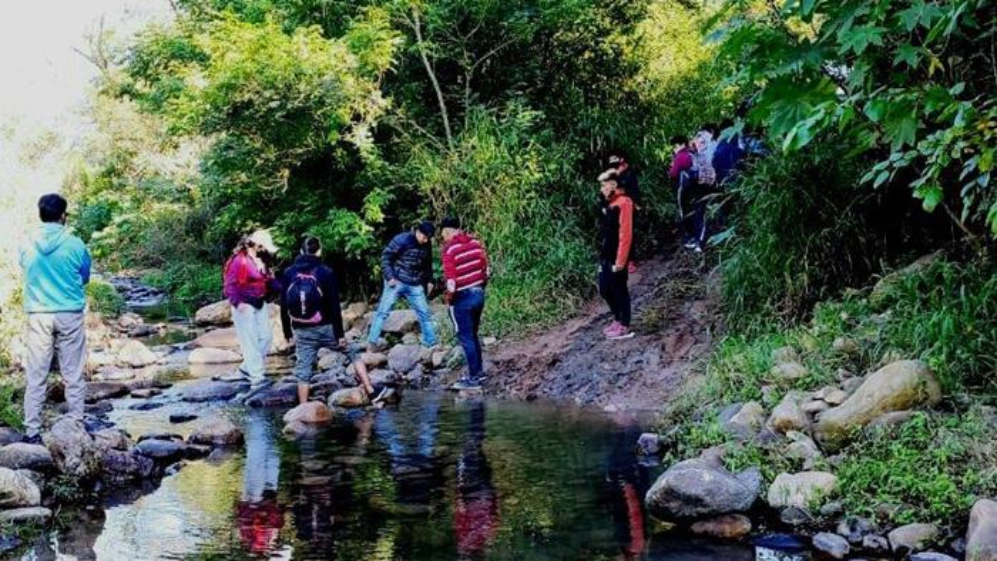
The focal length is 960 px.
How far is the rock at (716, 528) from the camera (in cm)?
562.5
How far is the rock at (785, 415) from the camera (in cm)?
645.3
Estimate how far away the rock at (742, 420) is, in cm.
680.5
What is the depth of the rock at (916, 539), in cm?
509.4
